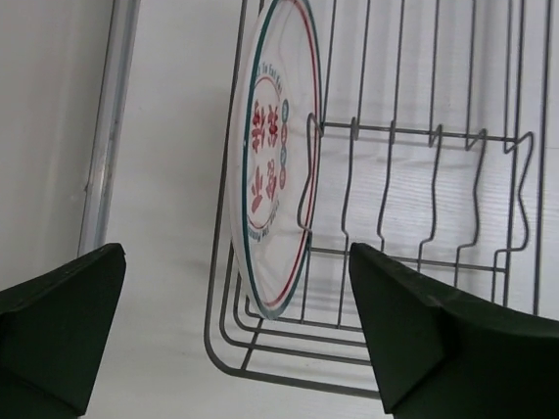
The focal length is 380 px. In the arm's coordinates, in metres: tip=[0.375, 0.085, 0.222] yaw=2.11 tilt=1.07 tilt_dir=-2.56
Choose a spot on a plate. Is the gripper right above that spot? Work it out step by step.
Plate: at (272, 170)
Going straight down, the gripper lands at: (239, 255)
Offset right in the image ≈ 0.014 m
Offset up in the image ≈ 0.059 m
Image right, in the arm's axes = (cos(yaw), sin(yaw)) = (cos(2.11), sin(2.11)) = (-0.513, 0.858)
Image up, in the arm's axes = (-sin(yaw), cos(yaw)) = (-0.858, -0.513)
Move = offset right * image right + offset up * image up = 0.014 * (-0.513, 0.858) + 0.059 * (-0.858, -0.513) = (-0.058, -0.018) m
Target = tip + move = (0.375, 0.085) + (-0.058, -0.018) = (0.317, 0.067) m
Length of the move = sqrt((-0.058)^2 + (-0.018)^2) = 0.061 m
Lined up (within 0.02 m)? 0.061 >= 0.02, so no
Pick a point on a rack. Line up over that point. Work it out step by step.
Rack: at (436, 138)
Going straight down, the gripper lands at: (239, 255)
Offset right in the image ≈ 0.161 m
Offset up in the image ≈ 0.111 m
Image right, in the arm's axes = (cos(yaw), sin(yaw)) = (cos(2.11), sin(2.11)) = (-0.513, 0.858)
Image up, in the arm's axes = (-sin(yaw), cos(yaw)) = (-0.858, -0.513)
Move = offset right * image right + offset up * image up = 0.161 * (-0.513, 0.858) + 0.111 * (-0.858, -0.513) = (-0.178, 0.081) m
Target = tip + move = (0.375, 0.085) + (-0.178, 0.081) = (0.197, 0.166) m
Length of the move = sqrt((-0.178)^2 + 0.081^2) = 0.196 m
Lined up before the move (within 0.02 m)? 0.196 >= 0.02, so no
